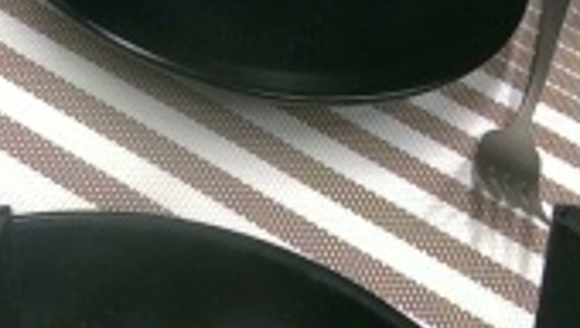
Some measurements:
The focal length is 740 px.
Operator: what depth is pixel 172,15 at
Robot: 24.9 cm or so.
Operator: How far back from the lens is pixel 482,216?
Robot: It's about 25.1 cm away.
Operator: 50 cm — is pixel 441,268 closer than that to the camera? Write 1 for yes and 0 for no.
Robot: 1
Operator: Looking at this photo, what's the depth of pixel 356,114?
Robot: 26.0 cm from the camera.
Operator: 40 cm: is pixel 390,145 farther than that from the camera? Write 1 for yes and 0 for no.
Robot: 0
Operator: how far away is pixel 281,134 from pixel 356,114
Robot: 3.1 cm
